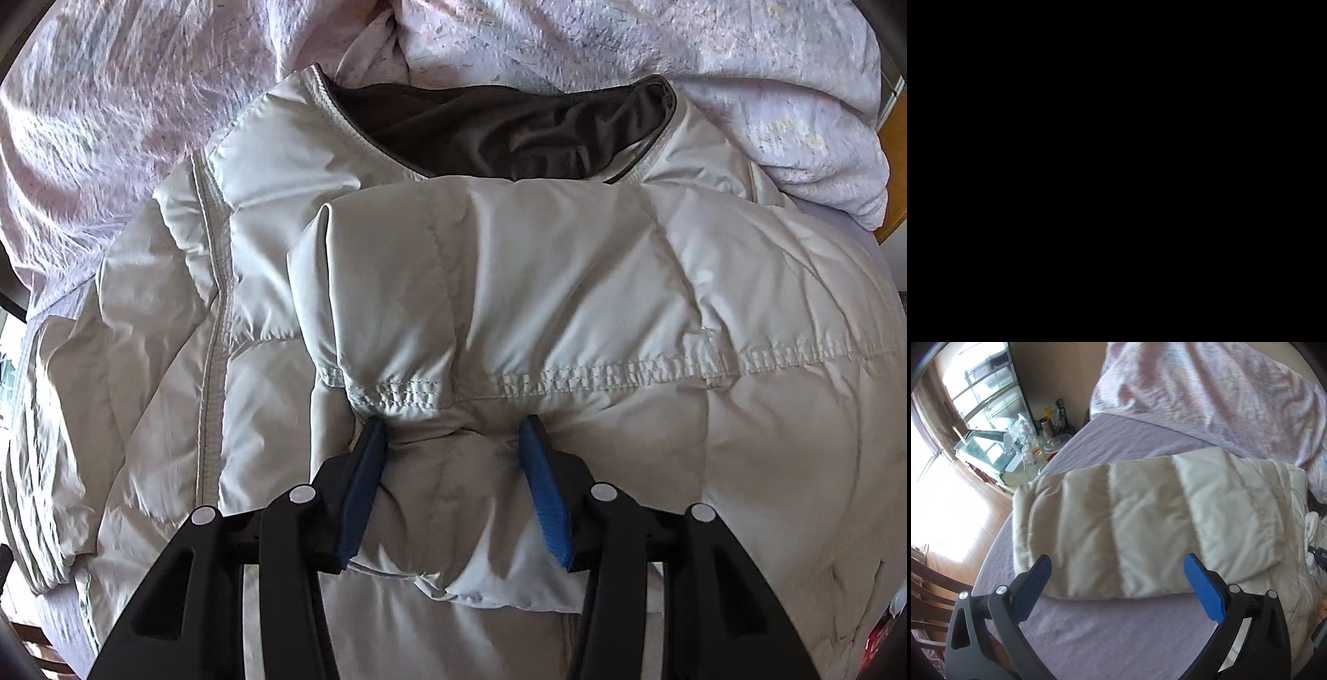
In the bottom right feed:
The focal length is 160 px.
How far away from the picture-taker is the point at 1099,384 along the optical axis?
13.01 inches

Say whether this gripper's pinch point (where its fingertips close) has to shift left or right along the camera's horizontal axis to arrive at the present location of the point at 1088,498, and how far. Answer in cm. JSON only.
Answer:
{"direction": "left", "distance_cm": 3.3}

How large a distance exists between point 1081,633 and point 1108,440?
298mm

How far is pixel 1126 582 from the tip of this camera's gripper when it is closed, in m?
0.044

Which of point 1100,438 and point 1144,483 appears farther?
point 1100,438

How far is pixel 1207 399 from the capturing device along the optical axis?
224 mm

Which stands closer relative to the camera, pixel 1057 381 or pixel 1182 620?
pixel 1182 620

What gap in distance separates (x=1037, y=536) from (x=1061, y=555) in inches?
1.36

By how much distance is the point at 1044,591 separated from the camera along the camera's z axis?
0.144 m

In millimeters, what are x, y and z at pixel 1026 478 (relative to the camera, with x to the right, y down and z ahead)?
(-417, -148, 630)

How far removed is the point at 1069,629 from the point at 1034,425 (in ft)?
2.494

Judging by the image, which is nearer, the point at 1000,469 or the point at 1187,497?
the point at 1187,497

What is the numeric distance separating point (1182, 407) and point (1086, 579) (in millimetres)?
350

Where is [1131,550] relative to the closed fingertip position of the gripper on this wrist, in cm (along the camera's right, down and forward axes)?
(1.4, 0.5, 3.0)

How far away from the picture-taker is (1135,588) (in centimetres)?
14.9

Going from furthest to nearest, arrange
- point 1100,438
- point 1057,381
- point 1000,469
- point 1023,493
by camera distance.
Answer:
point 1000,469 > point 1057,381 > point 1100,438 > point 1023,493

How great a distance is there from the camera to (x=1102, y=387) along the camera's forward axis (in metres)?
0.325

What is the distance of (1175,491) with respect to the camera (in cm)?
19.2

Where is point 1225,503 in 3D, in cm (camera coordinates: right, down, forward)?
(13.3, -1.0, 16.6)

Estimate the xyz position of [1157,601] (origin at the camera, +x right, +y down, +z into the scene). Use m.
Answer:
(0.044, 0.100, 0.154)

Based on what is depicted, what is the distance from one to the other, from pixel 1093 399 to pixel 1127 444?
0.784 ft

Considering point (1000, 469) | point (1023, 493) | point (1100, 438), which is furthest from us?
point (1000, 469)

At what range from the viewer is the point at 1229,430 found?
9.51 inches

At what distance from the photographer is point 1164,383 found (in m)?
0.245

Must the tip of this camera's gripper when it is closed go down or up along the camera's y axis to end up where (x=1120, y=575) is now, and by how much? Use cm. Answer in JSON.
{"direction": "down", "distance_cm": 3.0}

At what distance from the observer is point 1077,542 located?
0.161 metres

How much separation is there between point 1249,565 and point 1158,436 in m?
0.260
